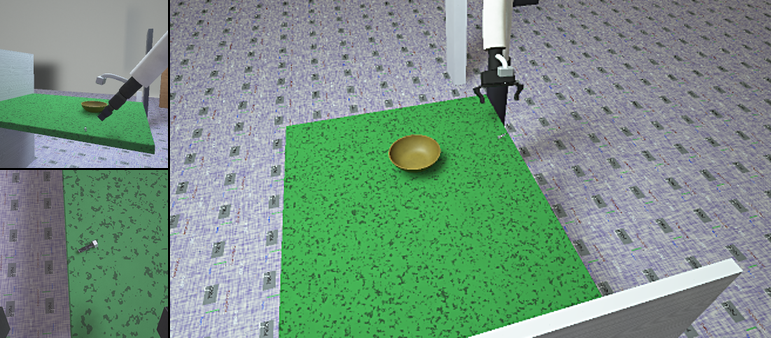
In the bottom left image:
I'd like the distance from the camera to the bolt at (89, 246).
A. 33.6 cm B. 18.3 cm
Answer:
B
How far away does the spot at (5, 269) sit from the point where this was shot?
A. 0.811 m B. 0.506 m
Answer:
A
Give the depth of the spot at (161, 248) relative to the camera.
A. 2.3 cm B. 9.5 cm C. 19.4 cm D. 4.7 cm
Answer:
C
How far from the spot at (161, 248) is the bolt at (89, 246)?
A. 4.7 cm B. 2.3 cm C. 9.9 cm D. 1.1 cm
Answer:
C
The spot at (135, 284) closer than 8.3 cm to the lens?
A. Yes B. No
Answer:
B
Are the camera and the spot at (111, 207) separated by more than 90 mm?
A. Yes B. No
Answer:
A
